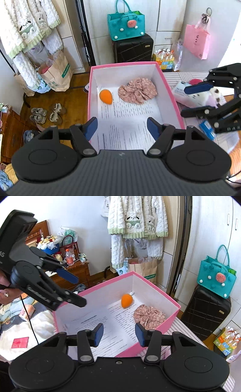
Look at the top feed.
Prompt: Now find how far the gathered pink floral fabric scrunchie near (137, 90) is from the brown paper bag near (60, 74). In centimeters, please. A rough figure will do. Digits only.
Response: 85

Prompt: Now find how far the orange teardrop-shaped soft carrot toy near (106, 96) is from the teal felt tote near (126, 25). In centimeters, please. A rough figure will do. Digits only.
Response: 67

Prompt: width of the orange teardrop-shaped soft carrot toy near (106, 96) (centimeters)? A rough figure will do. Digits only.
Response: 4

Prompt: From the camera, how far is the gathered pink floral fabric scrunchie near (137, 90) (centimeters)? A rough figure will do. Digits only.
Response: 36

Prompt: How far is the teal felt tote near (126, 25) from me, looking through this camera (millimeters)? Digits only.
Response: 753

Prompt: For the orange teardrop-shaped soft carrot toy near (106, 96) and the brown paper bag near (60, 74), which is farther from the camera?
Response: brown paper bag

